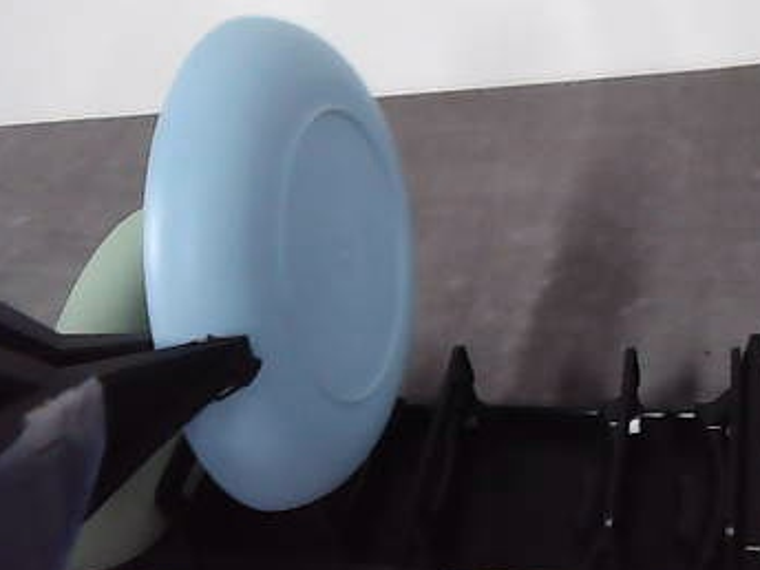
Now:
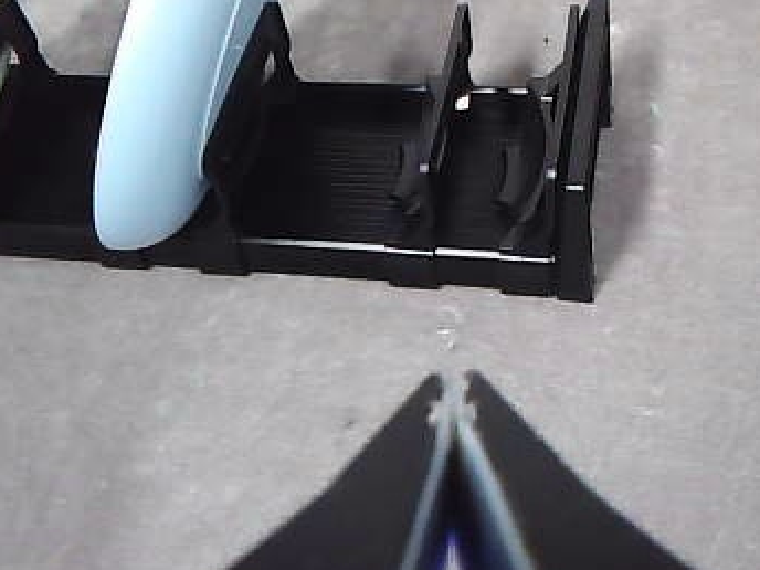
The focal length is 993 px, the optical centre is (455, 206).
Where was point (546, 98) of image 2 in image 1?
[715, 427]
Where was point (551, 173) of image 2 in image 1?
[729, 527]
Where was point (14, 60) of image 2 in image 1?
hidden
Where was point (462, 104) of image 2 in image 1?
[634, 428]
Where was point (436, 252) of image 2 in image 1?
out of view
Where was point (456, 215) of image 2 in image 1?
[637, 547]
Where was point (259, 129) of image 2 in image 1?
[449, 458]
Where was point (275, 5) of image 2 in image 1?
[460, 350]
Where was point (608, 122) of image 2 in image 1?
out of view
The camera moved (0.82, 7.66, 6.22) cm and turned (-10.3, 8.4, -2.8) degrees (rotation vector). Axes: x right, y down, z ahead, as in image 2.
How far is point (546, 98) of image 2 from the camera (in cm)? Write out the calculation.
Match in image 1: (715, 427)
Lens distortion: small
With the camera's turn undone = (715, 427) rotated by (10.3, -8.4, 2.8) degrees = (553, 250)
Parallax in y = 250 − 98 = 152 px
Pixels from centre = 250 − 206 = 44 px
Depth = (focal length × move down − pixels from centre × move ahead) / parallax = (993 × 7.66 − 44 × 6.22) / 152 = (7606.38 − 273.68) / 152 = 7332.7 / 152 = 48.2 cm
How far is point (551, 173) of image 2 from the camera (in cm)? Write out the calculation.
Match in image 1: (729, 527)
Lens distortion: small
With the camera's turn undone = (729, 527) rotated by (10.3, -8.4, 2.8) degrees = (559, 341)
Parallax in y = 341 − 173 = 168 px
Pixels from centre = 341 − 206 = 135 px
Depth = (focal length × move down − pixels from centre × move ahead) / parallax = (993 × 7.66 − 135 × 6.22) / 168 = (7606.38 − 839.7) / 168 = 6766.68 / 168 = 40.3 cm
